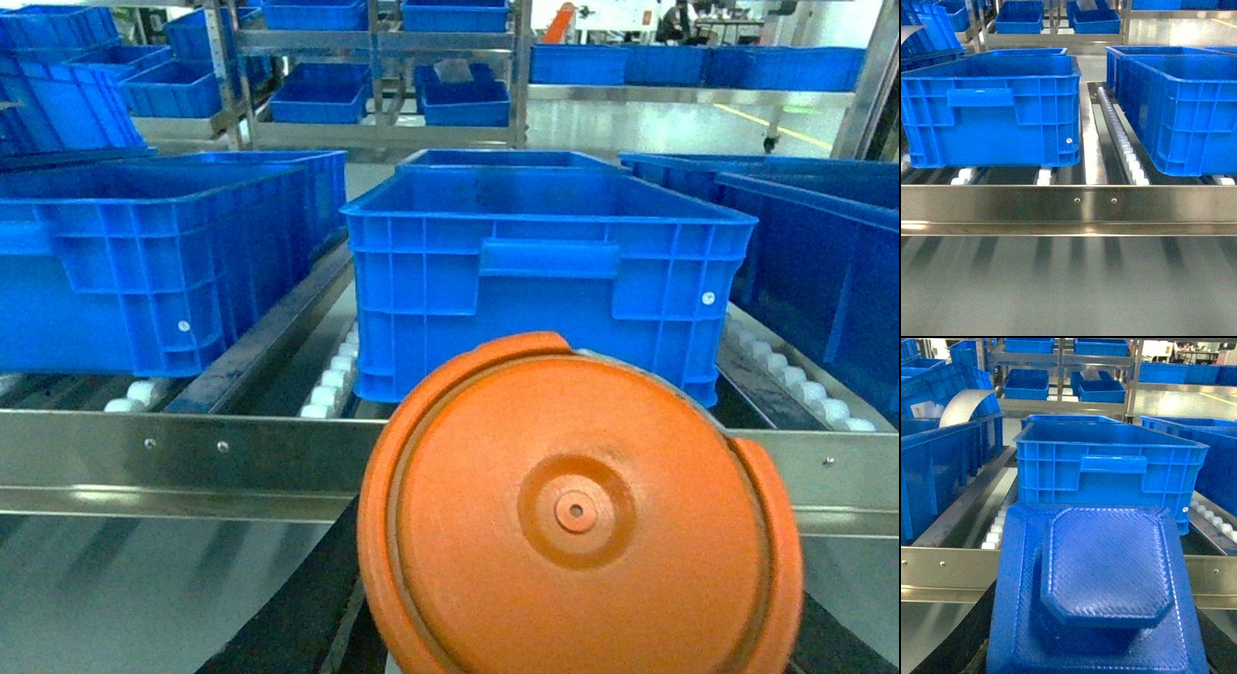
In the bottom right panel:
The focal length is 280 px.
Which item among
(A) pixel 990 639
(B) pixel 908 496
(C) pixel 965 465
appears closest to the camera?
(A) pixel 990 639

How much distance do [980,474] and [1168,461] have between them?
0.538 meters

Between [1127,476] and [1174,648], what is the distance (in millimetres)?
425

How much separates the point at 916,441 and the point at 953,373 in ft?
1.613

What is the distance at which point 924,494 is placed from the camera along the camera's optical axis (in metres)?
0.487

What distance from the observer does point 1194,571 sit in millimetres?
442

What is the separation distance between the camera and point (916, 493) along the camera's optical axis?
1.488 ft

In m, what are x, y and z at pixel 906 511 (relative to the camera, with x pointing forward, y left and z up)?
(0.420, 0.247, -0.008)

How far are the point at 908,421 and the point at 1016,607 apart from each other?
87.9 centimetres

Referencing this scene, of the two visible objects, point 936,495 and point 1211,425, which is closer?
point 936,495

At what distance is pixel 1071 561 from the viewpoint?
2.40 inches

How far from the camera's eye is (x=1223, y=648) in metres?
0.065

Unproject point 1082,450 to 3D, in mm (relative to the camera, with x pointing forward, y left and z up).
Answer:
(447, -21, 86)

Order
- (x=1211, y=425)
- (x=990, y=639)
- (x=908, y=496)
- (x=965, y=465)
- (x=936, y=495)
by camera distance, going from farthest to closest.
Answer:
(x=1211, y=425) > (x=965, y=465) > (x=936, y=495) > (x=908, y=496) > (x=990, y=639)

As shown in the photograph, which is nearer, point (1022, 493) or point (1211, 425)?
point (1022, 493)

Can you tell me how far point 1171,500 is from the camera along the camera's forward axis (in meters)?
0.496

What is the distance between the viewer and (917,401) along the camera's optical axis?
824mm

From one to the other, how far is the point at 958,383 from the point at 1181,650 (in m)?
0.925

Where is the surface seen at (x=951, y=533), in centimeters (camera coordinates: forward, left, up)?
(46.0, 19.4, -4.6)

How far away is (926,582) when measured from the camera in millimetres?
422

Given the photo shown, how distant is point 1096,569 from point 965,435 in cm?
70.5

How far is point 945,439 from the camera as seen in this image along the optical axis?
56.0 centimetres
